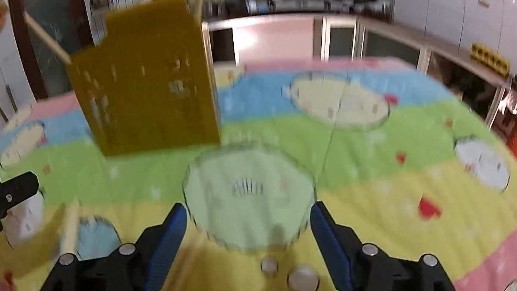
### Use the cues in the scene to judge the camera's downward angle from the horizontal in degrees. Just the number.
42

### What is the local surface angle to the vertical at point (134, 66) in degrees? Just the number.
3

